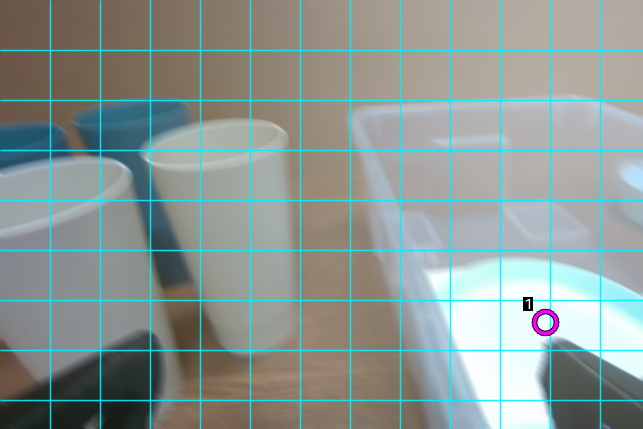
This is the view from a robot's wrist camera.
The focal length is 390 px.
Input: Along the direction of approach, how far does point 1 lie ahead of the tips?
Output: 6.5 in.
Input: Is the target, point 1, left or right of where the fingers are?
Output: Right.
